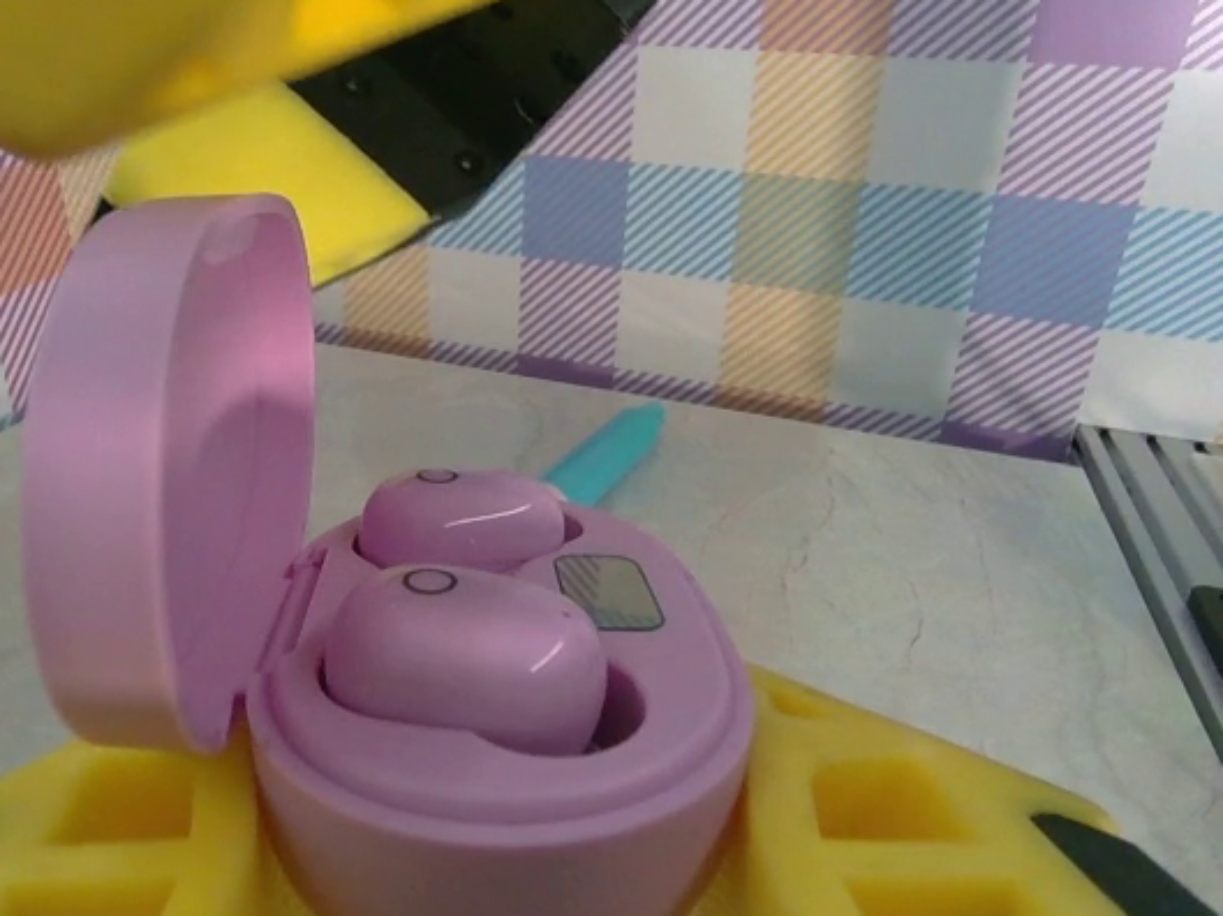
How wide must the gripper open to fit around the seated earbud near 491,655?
Something like 1.1 cm.
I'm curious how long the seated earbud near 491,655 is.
It comes to about 2.0 cm.
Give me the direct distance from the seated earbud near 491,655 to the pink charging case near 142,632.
Straight line: 2.2 cm.
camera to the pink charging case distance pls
Estimated at 5.3 cm.
